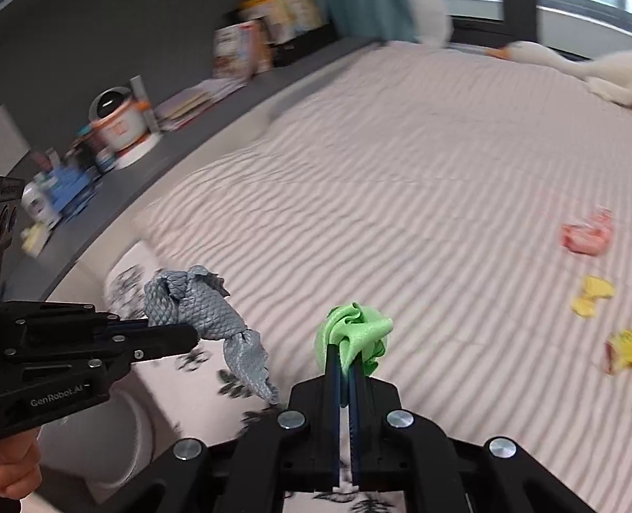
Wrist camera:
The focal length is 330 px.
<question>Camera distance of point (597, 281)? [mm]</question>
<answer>Roughly 321 millimetres.</answer>
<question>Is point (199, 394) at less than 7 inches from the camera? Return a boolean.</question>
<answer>False</answer>
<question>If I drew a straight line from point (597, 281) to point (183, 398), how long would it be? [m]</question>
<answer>Just about 0.622 metres.</answer>
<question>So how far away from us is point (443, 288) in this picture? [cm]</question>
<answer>About 40.7 centimetres.</answer>
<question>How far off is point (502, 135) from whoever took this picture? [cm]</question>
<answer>Looks like 58.4 centimetres.</answer>
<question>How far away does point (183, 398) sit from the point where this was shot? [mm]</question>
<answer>About 446 millimetres from the camera.</answer>
